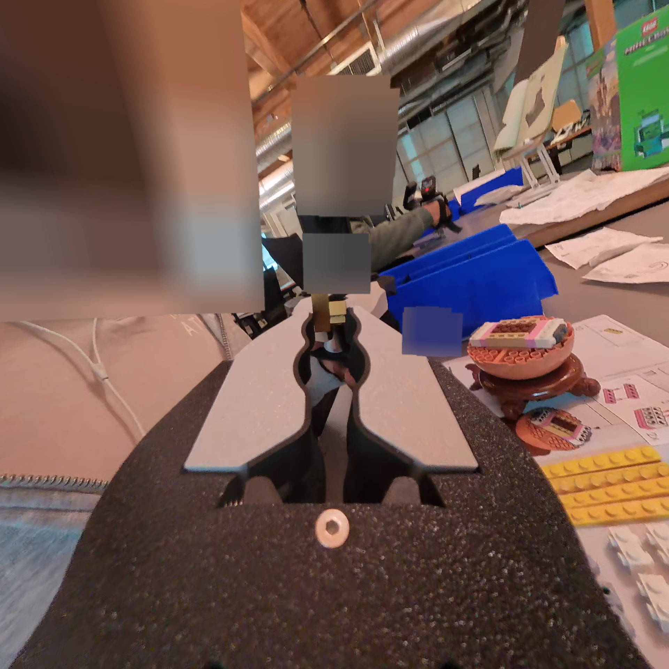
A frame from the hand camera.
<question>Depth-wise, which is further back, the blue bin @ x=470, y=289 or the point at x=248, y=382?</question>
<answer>The blue bin @ x=470, y=289.</answer>
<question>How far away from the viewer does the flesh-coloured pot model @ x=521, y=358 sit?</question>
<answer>About 22.1 centimetres.</answer>
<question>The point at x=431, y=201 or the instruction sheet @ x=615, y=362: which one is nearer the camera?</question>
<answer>The instruction sheet @ x=615, y=362.</answer>
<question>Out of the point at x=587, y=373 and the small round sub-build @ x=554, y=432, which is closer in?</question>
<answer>The small round sub-build @ x=554, y=432.</answer>
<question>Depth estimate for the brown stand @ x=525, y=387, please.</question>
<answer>About 23.0 centimetres.</answer>
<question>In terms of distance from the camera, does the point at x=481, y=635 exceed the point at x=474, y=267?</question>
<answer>No.</answer>
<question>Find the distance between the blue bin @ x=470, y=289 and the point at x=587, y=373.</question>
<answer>About 14.8 centimetres.</answer>
